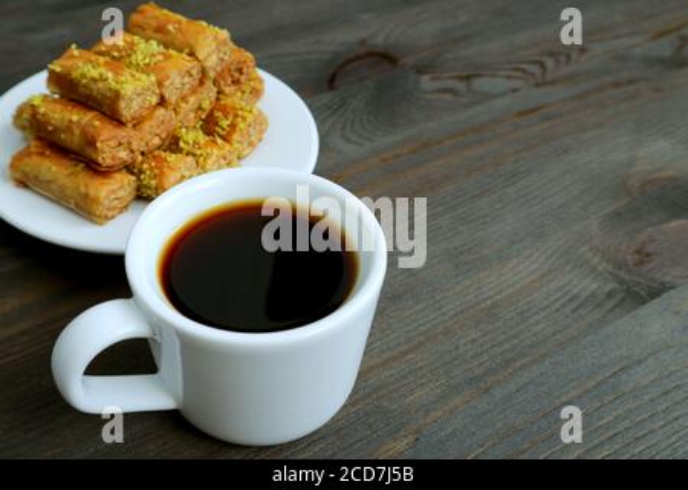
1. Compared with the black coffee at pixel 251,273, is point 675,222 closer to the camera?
no
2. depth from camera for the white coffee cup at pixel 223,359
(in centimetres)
Estimated at 41.4 centimetres.
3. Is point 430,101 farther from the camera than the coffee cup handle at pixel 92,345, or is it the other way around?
My answer is point 430,101.
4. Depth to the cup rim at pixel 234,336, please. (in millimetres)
About 408 millimetres from the camera.
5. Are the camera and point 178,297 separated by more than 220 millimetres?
yes
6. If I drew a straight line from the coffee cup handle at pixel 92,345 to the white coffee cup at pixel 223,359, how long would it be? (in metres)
Roughly 0.042 metres in a straight line.
